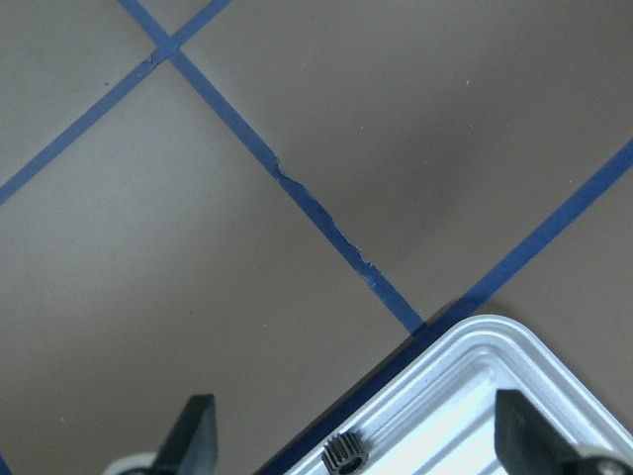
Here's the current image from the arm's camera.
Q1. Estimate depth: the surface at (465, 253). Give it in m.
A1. 0.249 meters, roughly.

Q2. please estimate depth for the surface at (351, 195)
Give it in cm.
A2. The depth is 26.3 centimeters.

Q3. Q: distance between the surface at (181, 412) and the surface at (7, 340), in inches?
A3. It comes to 4.8 inches.

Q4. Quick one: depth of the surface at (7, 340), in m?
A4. The surface at (7, 340) sits about 0.281 meters away.

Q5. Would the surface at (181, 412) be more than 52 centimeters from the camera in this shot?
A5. Nope

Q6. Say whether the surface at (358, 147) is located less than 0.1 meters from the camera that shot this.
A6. Nope

